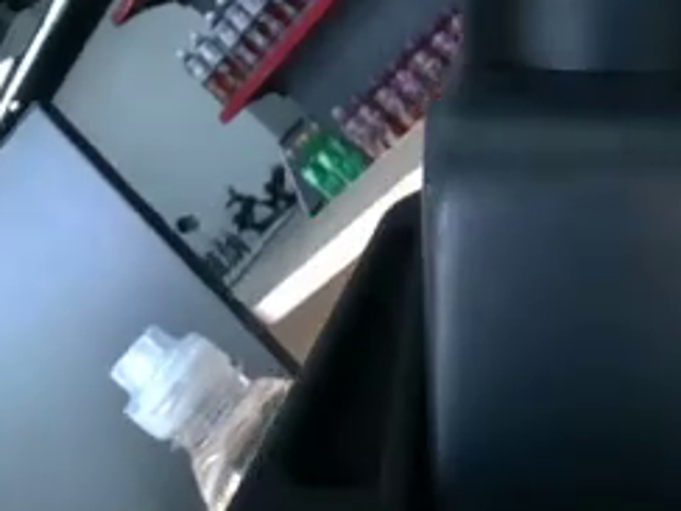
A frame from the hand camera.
the point at (478, 180) or the point at (23, 344) nearer to camera
Answer: the point at (478, 180)
the point at (660, 194) or the point at (322, 141) nearer to camera
Answer: the point at (660, 194)
the point at (219, 43) or the point at (157, 255) nearer to camera
Answer: the point at (157, 255)
i need the depth for the point at (313, 152)
Answer: roughly 2293 mm
Compute the norm of the vector from the point at (322, 141) to the point at (23, 344).
Answer: roughly 1628 mm
how far is it the point at (478, 180) to the point at (157, 255)
Answer: roughly 585 mm
